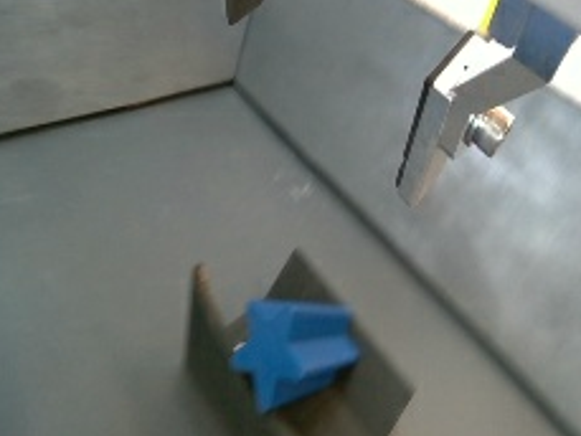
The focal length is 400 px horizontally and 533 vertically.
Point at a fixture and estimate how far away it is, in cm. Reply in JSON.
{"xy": [338, 432], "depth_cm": 26.9}
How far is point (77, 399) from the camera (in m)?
0.249
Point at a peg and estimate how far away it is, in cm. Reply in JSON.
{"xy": [295, 348], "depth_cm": 21.0}
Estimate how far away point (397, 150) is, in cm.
43.9
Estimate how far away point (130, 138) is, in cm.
43.0
